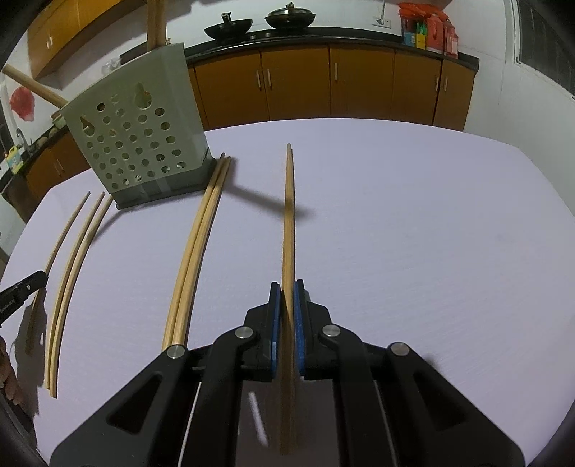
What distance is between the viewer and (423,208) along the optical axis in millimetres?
169

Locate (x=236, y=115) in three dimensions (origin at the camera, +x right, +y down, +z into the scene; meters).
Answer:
(-0.307, -0.715, 1.188)

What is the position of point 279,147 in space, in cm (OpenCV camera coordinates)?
(-1.0, -10.4, 25.3)

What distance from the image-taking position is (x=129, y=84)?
11.3 centimetres

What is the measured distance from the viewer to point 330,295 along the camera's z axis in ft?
0.425

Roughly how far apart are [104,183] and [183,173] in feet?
0.348

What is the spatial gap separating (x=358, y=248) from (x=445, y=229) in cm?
8.4

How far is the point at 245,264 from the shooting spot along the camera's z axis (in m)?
0.150

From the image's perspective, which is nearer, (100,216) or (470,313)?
(470,313)

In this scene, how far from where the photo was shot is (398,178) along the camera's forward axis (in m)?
0.199

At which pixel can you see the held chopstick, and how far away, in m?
[289, 216], 0.175 m

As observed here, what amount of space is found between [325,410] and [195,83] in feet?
4.674

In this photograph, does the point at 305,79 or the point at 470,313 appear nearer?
the point at 470,313

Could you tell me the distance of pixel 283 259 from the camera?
0.148 m

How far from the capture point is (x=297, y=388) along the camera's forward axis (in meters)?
0.096

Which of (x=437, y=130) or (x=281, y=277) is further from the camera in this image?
(x=437, y=130)

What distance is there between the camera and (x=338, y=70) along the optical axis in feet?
3.299

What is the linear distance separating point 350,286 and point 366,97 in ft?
4.637
